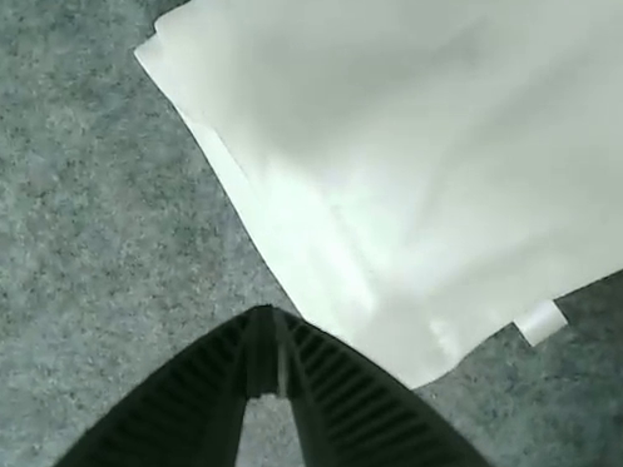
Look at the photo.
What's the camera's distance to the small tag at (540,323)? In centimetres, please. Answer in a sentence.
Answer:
Its depth is about 19.5 cm.
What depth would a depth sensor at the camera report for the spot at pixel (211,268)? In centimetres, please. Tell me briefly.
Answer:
18.9 cm or so.
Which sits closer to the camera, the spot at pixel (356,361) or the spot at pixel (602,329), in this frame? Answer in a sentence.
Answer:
Pretty sure it's the spot at pixel (356,361).
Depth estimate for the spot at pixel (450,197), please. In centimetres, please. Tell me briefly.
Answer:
Looks like 18.0 cm.
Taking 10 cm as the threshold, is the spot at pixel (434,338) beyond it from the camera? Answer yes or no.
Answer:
yes
